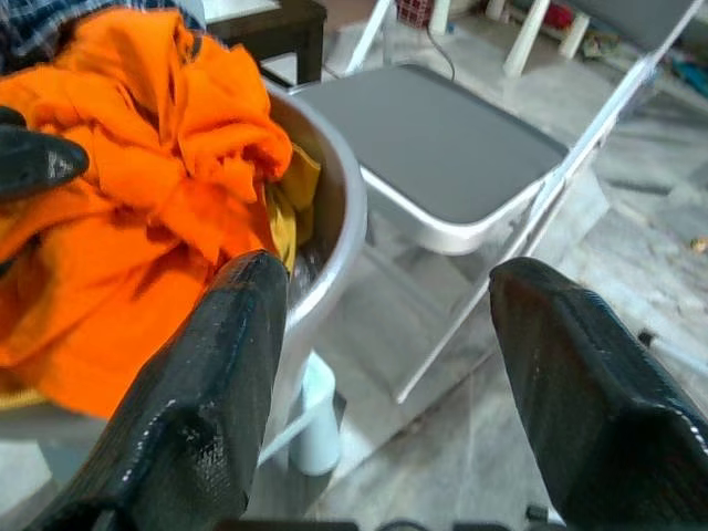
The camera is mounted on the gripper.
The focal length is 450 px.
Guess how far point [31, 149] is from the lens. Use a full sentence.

The estimated depth of point [31, 149] from the camera is 18.3 cm.

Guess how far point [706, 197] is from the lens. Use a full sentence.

The estimated depth of point [706, 197] from the camera is 142.4 cm.

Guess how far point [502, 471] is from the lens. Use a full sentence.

The estimated depth of point [502, 471] from the camera is 82.4 cm.

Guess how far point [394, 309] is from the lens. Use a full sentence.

The estimated depth of point [394, 309] from the camera is 100.8 cm.

